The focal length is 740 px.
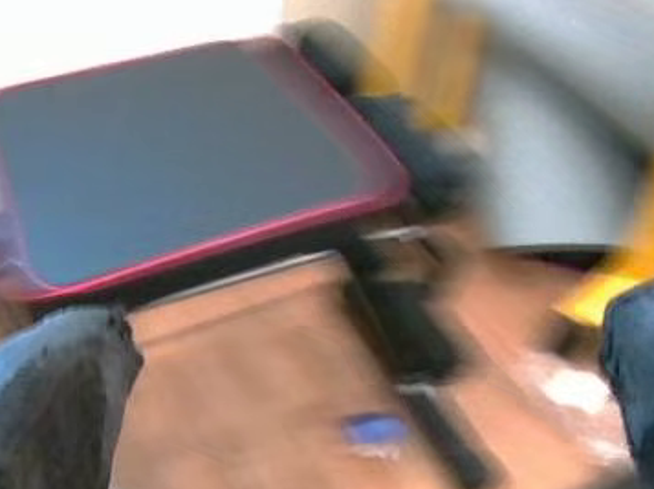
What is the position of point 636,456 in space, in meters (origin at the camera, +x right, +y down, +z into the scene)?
(0.038, 0.026, 0.092)

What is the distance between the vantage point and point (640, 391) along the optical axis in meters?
0.086

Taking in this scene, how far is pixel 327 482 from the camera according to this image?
2.774ft

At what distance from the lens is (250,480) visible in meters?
0.838

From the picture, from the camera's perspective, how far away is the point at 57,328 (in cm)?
8.6

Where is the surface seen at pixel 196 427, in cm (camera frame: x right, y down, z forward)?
(-15.5, 21.9, 87.2)

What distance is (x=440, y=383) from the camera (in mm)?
896

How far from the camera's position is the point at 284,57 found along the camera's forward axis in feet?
2.821

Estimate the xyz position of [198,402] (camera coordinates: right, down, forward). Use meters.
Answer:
(-0.156, 0.193, 0.893)

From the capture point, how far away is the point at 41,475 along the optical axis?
0.229 feet

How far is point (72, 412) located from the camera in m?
0.079

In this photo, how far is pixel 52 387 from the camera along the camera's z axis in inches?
2.94

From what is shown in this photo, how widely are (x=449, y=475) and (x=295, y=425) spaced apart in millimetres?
189
